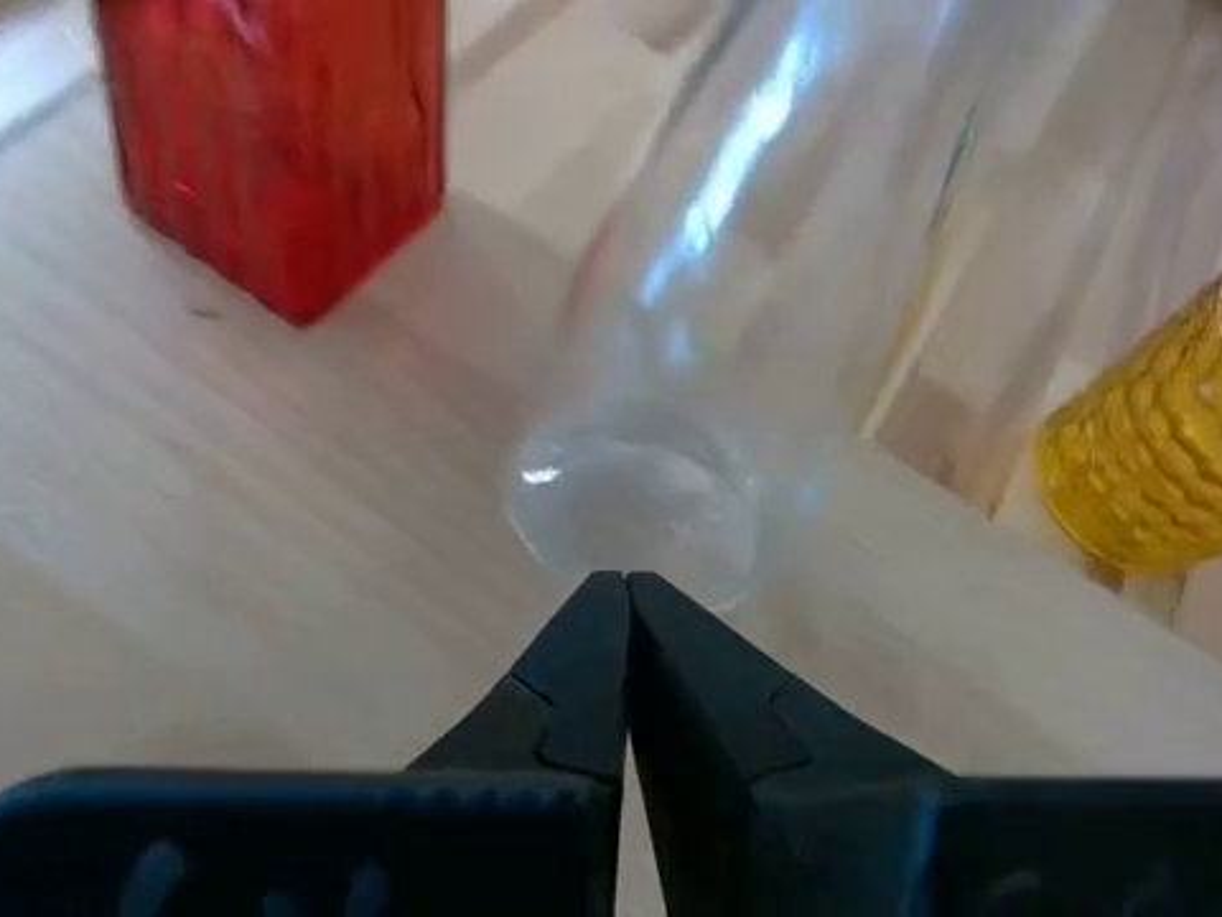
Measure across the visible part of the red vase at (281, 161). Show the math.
Physical size ≈ 6.6 cm
Endpoints: (120, 161), (441, 161)
Size in the image = 441 - 120 = 321 px
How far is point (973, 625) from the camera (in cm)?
18.1
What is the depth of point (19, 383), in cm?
15.9
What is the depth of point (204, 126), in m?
0.149
